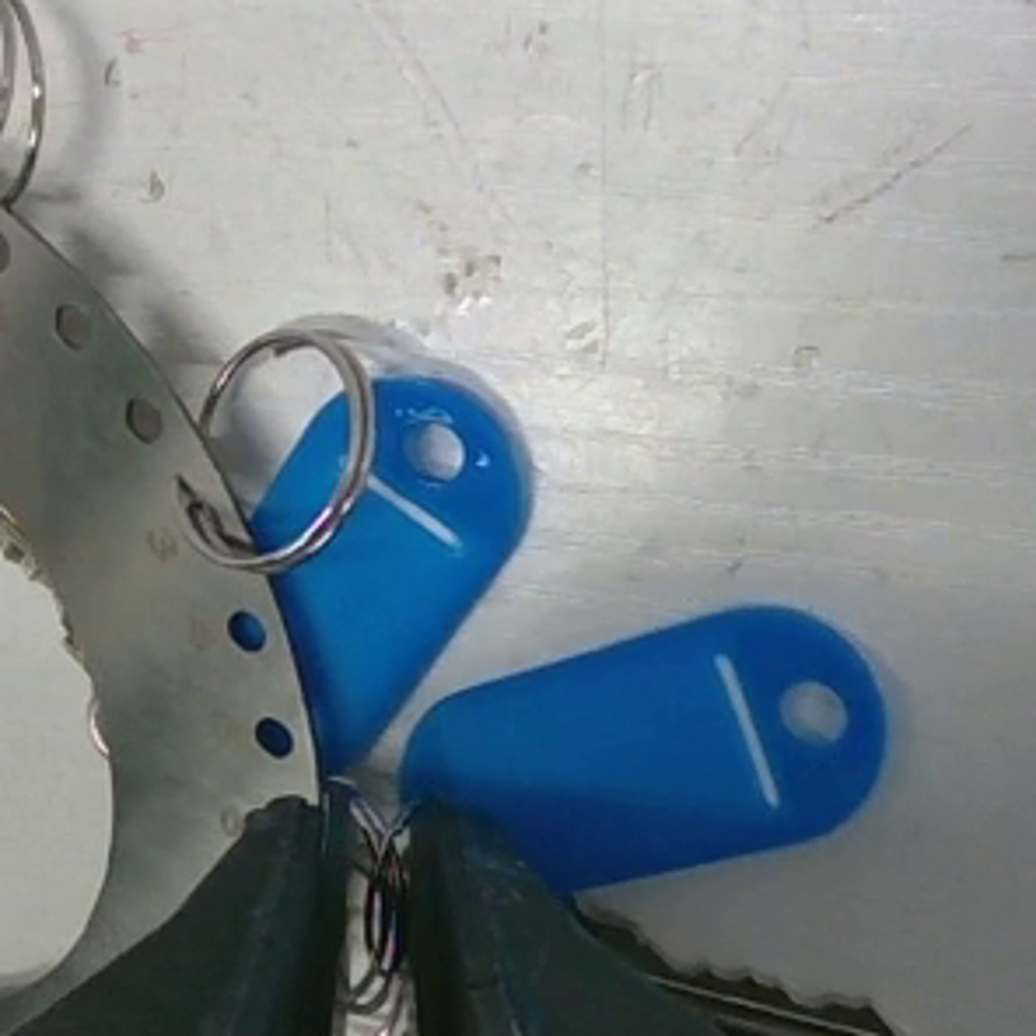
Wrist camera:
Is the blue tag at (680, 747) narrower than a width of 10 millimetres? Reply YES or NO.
NO

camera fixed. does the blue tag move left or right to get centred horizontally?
left

